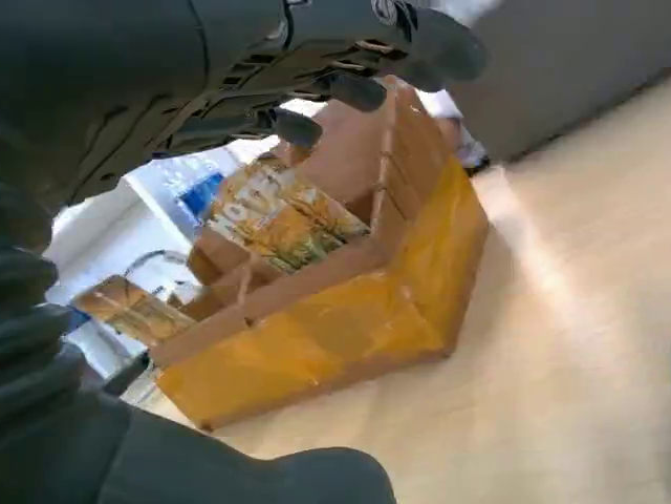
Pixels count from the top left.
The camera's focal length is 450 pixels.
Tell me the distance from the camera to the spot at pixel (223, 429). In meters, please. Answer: 0.311 m.
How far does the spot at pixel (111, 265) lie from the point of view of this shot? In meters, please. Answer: 0.795 m.
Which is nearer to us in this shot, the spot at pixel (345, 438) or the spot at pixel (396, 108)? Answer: The spot at pixel (345, 438).
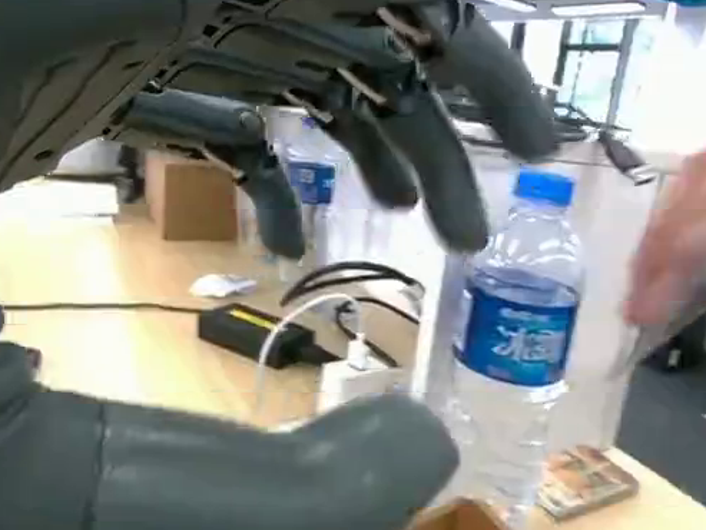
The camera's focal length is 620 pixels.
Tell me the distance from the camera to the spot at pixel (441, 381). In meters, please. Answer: 0.373 m.
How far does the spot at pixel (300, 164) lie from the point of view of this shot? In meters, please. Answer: 0.807 m.
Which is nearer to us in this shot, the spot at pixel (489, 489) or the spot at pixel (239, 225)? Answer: The spot at pixel (489, 489).
